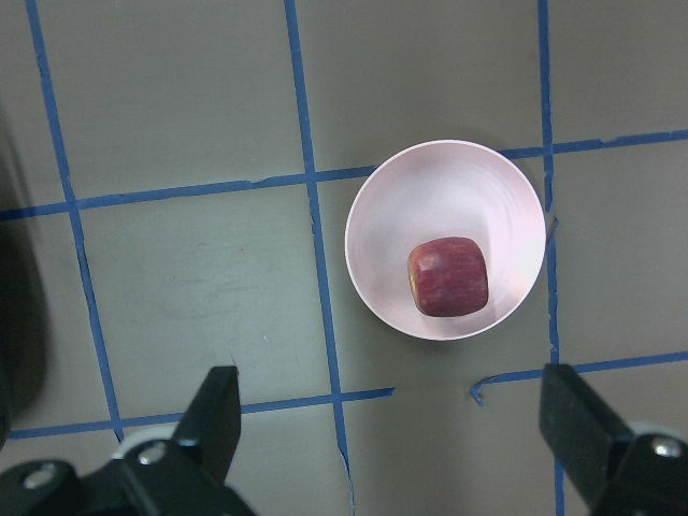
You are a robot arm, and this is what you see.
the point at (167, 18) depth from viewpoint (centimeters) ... 47
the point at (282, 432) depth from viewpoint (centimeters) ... 55
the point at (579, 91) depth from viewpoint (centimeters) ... 49
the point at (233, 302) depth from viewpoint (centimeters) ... 52
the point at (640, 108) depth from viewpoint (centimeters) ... 50
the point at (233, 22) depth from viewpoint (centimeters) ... 47
